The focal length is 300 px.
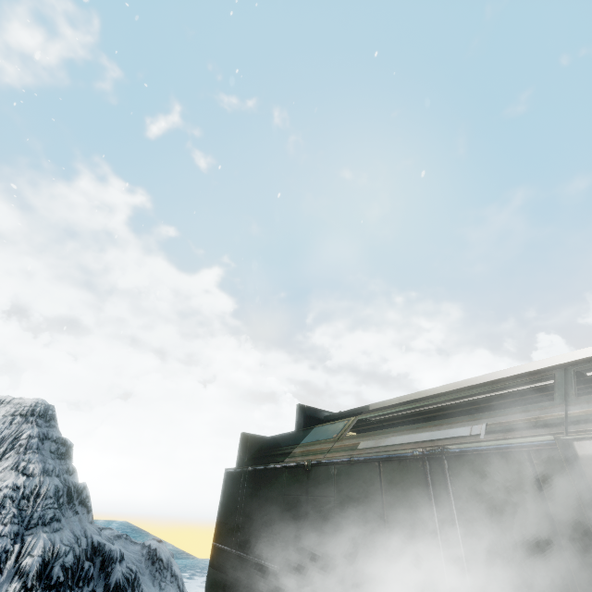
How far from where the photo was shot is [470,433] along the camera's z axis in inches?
139

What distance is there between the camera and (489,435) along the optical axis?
10.8 ft

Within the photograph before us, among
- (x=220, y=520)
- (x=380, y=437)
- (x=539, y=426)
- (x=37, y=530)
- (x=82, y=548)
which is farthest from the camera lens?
(x=82, y=548)

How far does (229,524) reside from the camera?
6418 mm

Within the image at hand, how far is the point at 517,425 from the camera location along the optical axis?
10.4ft

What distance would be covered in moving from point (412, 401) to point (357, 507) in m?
3.61

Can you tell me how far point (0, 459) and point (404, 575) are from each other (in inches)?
429

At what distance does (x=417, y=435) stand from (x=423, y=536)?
3.98ft

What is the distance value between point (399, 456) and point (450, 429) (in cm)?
76

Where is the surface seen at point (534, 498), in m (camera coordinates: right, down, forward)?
(2.02, 1.72, 2.52)

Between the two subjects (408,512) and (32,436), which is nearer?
(408,512)

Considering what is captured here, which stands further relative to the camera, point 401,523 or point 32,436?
point 32,436

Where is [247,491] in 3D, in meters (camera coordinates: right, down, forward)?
(-1.03, 4.17, 6.30)

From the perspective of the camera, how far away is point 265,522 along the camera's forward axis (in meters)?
5.41

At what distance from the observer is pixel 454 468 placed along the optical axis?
3115 mm

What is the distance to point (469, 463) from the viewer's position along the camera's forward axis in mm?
3016

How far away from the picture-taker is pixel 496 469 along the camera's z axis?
9.22 feet

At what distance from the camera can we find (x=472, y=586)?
8.67 ft

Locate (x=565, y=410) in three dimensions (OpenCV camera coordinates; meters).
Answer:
(2.72, 1.15, 2.99)

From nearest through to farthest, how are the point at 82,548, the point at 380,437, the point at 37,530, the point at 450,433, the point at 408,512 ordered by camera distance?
the point at 408,512, the point at 450,433, the point at 380,437, the point at 37,530, the point at 82,548

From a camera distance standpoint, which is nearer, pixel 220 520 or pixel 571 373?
pixel 571 373

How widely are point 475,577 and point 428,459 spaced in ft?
3.23

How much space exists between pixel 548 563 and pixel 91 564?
32.6 ft
